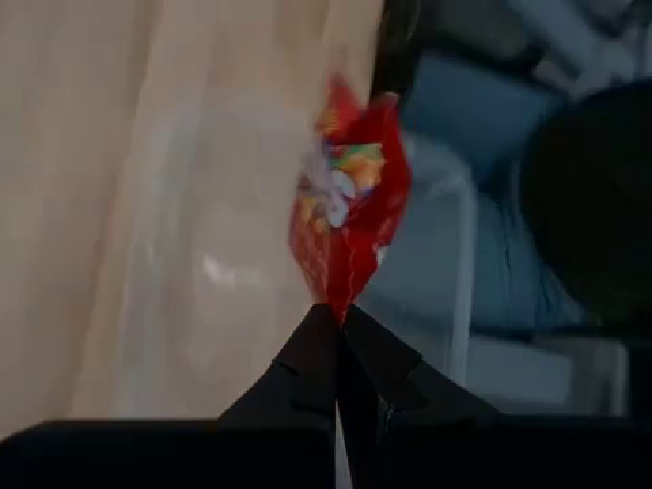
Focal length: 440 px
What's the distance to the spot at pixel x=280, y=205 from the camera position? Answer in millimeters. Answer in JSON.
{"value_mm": 370}
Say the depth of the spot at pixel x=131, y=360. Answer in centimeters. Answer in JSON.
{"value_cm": 31}
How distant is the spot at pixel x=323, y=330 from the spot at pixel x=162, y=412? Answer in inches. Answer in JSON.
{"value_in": 11}
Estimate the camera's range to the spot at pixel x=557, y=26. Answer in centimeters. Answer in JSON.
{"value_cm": 83}
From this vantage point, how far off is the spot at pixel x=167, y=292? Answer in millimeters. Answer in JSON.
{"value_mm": 323}
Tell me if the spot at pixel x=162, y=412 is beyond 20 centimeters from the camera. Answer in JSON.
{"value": true}
